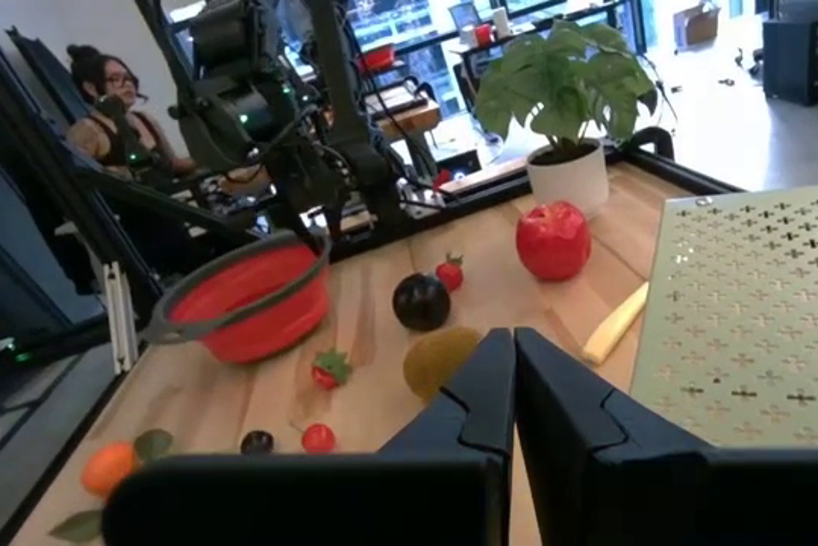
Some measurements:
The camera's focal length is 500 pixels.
Input: Which way could the kiwi @ (x=441, y=349) slide in the image and risk hitting the potted plant @ (x=565, y=82), left or right?
Output: Right.
Input: If I'm facing the camera, should I look to my right or left of the potted plant @ (x=565, y=82) to find the kiwi @ (x=441, y=349)?
Output: Right.
Input: If y grows downward from the top of the photo, does the strawberry @ (x=330, y=369) have a bigger y than the potted plant @ (x=565, y=82)?
Output: Yes.
Input: If the camera image were mistakenly flipped horizontally, would the strawberry @ (x=330, y=369) appear to the right or left of the gripper?
Output: Right.
